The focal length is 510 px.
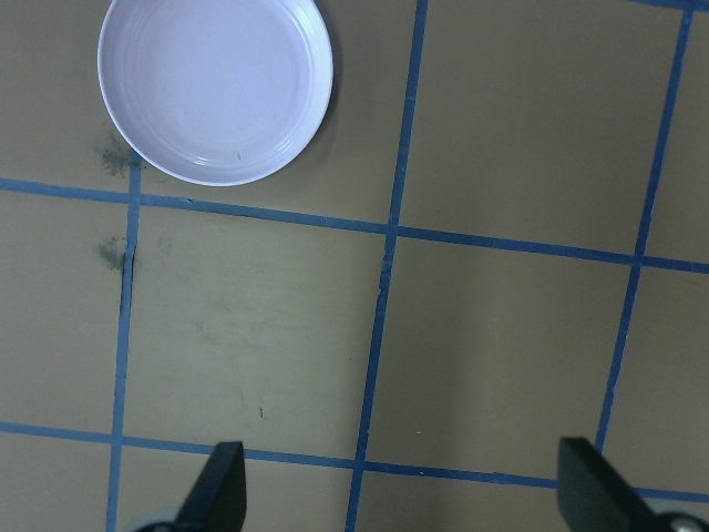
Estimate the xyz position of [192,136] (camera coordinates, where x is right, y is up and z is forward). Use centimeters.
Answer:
(-15.2, 11.4, 46.2)

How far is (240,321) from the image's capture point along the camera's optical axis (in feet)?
1.614

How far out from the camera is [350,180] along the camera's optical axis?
477mm

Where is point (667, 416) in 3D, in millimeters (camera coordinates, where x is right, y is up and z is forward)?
(312, -156, 519)

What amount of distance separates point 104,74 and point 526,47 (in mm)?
371

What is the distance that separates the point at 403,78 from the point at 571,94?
0.510ft

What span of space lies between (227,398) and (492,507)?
11.51 inches

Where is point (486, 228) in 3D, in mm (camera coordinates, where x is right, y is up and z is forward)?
(120, 32, 487)

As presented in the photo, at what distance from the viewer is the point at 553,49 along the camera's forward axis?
466mm

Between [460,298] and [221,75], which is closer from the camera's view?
[221,75]

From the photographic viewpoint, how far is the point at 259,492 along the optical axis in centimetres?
51.6

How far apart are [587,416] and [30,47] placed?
63.0 centimetres

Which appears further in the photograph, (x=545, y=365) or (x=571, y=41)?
(x=545, y=365)

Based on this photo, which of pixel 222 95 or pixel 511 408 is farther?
pixel 511 408

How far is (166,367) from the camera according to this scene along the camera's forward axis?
0.496m

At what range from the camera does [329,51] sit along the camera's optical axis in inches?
17.24

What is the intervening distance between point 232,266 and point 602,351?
0.371 m

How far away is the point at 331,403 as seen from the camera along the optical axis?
50.6cm

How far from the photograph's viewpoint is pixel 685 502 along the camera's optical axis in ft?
1.748

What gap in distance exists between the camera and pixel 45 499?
511 millimetres

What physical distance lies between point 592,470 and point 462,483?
437 mm
